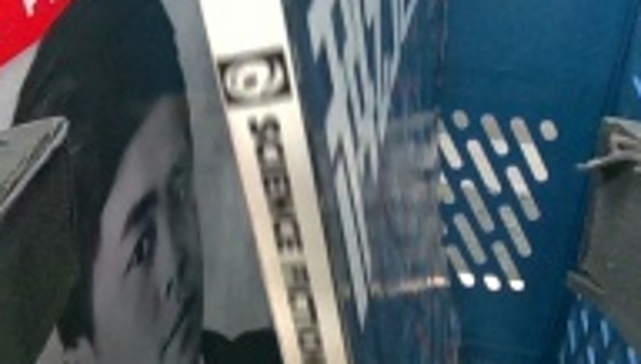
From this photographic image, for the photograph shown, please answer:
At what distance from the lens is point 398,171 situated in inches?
5.46

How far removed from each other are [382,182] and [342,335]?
42mm

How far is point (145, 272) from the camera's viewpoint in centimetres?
21.6

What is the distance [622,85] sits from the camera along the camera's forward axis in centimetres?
25.6

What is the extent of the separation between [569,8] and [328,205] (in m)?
0.205

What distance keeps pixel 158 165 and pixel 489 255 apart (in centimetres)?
15.7

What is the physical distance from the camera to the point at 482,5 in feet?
0.842

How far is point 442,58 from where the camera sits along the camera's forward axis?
25.2 cm

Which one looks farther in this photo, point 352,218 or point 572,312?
point 572,312

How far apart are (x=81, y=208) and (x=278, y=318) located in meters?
0.111

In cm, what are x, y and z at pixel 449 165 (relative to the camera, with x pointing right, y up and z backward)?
(5.1, 0.7, -29.7)

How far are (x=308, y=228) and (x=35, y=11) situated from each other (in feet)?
0.368

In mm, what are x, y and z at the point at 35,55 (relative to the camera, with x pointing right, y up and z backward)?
(-63, 28, -155)

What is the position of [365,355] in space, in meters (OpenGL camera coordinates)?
(0.005, -0.021, -0.090)

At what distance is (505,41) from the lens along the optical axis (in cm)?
26.3

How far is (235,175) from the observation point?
298 mm

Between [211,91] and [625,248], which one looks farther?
[211,91]

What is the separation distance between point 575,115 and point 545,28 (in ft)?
0.119

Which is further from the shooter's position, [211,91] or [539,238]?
[539,238]

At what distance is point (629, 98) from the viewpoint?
0.245 m

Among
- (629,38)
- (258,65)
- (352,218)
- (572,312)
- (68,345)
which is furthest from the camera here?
(572,312)

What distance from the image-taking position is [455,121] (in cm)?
28.5

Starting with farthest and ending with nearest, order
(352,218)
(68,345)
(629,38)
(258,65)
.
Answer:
(629,38)
(68,345)
(352,218)
(258,65)
